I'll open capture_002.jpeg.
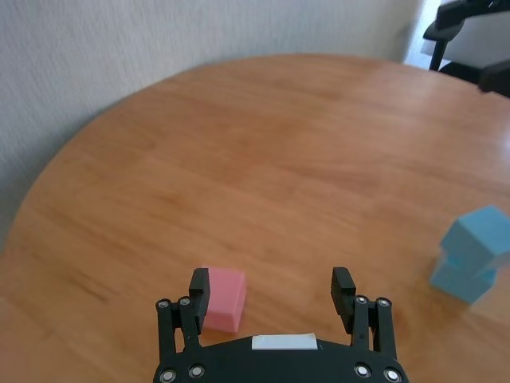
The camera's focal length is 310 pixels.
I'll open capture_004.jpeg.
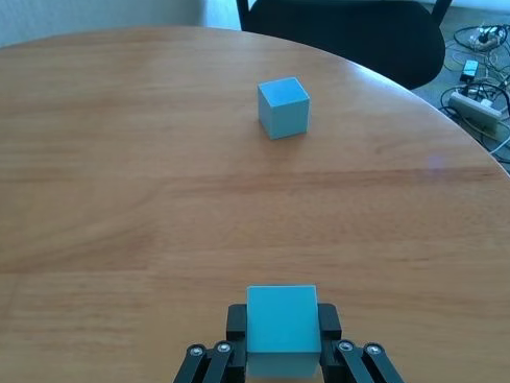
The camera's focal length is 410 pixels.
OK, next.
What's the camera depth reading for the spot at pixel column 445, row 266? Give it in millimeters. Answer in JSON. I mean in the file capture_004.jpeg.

{"answer_mm": 230}

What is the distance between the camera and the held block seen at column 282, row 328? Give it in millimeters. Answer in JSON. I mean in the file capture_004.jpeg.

{"answer_mm": 157}

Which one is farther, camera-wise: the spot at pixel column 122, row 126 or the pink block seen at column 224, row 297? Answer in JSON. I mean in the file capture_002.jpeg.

{"answer": "spot at pixel column 122, row 126"}

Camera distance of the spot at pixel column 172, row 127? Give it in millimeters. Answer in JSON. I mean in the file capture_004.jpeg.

{"answer_mm": 325}

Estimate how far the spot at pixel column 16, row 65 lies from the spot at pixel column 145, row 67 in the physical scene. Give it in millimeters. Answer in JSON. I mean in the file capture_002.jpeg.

{"answer_mm": 154}

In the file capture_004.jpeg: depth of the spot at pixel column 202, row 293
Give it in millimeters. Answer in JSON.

{"answer_mm": 223}

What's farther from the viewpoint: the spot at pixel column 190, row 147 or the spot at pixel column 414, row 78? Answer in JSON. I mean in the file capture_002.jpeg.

{"answer": "spot at pixel column 414, row 78"}

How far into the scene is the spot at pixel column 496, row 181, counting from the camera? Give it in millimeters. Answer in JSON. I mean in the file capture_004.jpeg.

{"answer_mm": 274}

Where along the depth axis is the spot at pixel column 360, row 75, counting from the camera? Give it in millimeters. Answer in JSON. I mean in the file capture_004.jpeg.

{"answer_mm": 367}

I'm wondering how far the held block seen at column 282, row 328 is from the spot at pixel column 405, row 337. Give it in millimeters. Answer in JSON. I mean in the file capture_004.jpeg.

{"answer_mm": 81}

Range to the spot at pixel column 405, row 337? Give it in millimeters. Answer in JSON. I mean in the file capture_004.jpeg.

{"answer_mm": 202}

